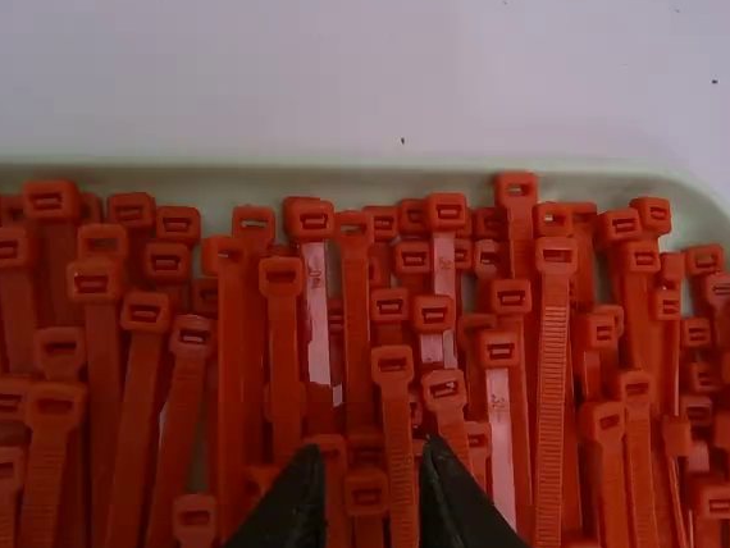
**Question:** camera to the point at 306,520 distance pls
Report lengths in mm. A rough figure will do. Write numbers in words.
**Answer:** Seventy-seven millimetres

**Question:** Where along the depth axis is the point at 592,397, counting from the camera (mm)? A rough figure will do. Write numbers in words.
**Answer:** One hundred sixteen millimetres

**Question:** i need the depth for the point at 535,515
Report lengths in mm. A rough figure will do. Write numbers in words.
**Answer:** One hundred nine millimetres

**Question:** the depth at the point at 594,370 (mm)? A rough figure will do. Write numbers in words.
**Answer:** One hundred eighteen millimetres

